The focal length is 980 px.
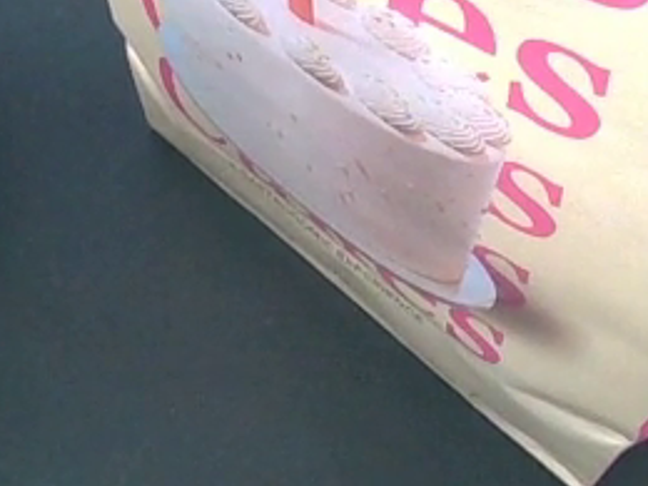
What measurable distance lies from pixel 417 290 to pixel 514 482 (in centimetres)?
8.5

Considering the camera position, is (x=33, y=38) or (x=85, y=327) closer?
(x=85, y=327)

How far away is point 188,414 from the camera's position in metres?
0.324

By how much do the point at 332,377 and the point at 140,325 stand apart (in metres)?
0.070

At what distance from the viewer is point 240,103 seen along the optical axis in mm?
269

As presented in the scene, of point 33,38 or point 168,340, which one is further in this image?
point 33,38

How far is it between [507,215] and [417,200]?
27 mm

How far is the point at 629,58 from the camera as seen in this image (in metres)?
0.161

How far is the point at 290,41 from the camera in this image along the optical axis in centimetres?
22.5

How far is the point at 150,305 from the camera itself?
344 mm

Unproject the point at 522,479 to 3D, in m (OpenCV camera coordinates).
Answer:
(0.064, 0.077, 0.316)

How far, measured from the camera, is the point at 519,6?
0.168m

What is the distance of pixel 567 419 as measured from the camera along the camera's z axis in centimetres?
27.4

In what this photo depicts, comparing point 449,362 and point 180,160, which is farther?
point 180,160

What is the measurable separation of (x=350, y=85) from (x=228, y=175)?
0.126 m

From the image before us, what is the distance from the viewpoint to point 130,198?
0.367 m

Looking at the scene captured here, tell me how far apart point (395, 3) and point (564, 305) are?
0.082 m

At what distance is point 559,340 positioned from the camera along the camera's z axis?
0.794ft

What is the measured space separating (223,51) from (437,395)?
141 millimetres

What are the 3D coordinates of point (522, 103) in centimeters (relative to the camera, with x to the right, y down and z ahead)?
(3.6, -2.5, 18.6)

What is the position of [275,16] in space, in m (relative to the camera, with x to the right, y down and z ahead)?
(-0.011, -0.049, 0.221)
